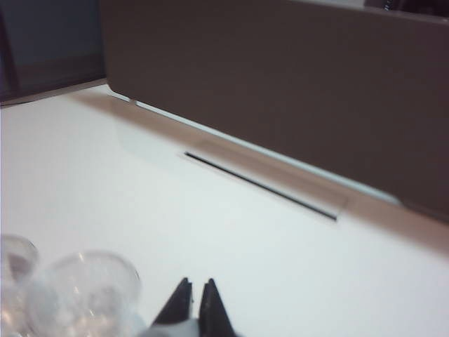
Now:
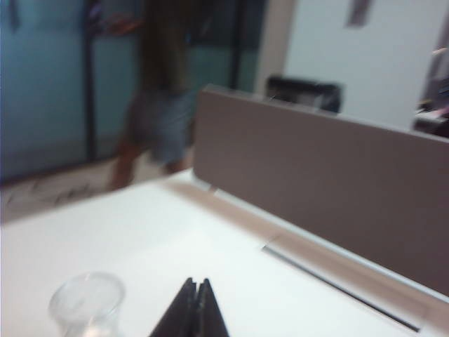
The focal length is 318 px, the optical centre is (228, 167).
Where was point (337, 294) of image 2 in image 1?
[256, 191]
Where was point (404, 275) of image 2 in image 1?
[326, 169]
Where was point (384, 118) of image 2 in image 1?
hidden
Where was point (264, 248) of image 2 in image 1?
[186, 155]
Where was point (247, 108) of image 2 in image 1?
out of view
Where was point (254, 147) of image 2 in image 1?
[169, 42]
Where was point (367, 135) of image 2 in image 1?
[289, 11]
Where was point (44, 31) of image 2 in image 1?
out of view
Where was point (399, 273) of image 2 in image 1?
[322, 167]
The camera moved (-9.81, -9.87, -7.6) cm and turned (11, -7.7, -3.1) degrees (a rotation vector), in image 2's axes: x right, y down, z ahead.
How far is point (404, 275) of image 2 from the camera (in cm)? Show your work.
Match in image 1: (326, 169)
Lens distortion: small
With the camera's turn undone = (326, 169) rotated by (-11, 7.7, 3.1) degrees = (376, 240)
Disparity in y = 240 − 275 = -35 px
Pixels from centre = 240 − 167 = 73 px
Depth = (focal length × move down − pixels from centre × move ahead) ÷ disparity = (318 × (-9.87) − 73 × (-7.6)) ÷ (-35) = (-3138.66 − (-554.8)) ÷ (-35) = -2583.86 ÷ (-35) = 73.8 cm
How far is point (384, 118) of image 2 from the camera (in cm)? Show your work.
Match in image 1: hidden, so can't triangulate
Depth by eye ≈ 214.9 cm
